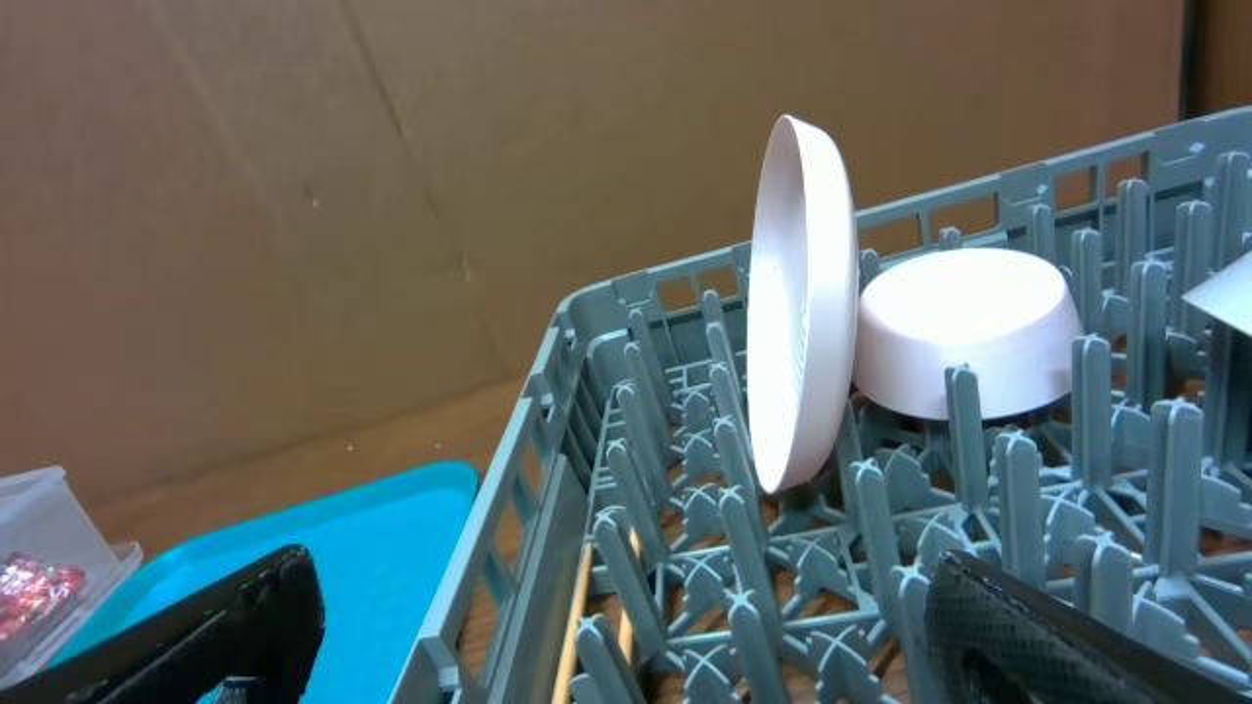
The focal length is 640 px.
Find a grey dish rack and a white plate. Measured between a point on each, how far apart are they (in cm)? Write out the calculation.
Grey dish rack: pixel (1080, 489), depth: about 29.3 cm
White plate: pixel (785, 354), depth: about 37.7 cm
Gap in the image plane: about 13.2 cm
Depth gap = 37.7 - 29.3 = 8.4 cm
Straight-line distance = sqrt(gap in the image plane^2 + depth gap^2) = sqrt(13.2^2 + 8.4^2) = 15.6 cm
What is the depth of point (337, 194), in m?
0.57
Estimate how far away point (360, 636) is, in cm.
38.1
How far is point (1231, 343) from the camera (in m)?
0.25
